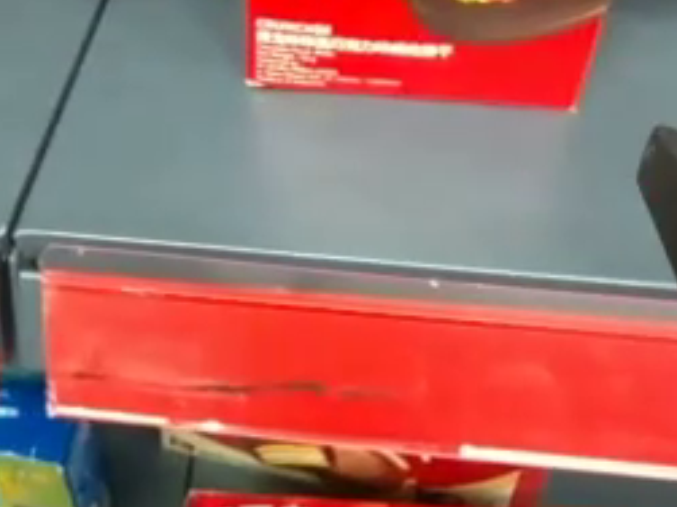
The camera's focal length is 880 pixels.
What is the depth value of point (90, 381)? In mm, please. Roughly is fine. 234 millimetres
distance from camera to point (392, 362)? In mm, please. Roughly is fine. 228 millimetres
If you stretched a string from point (90, 381) straight to point (101, 47), how long would it be? In mm, please. Roughly is fine. 105 millimetres
Where along the depth axis is point (548, 98), counting from the camera? In mm, please. Roughly is fine. 252 millimetres
What distance is point (281, 384) from the camera at? In mm, please. Roughly is fine. 233 millimetres
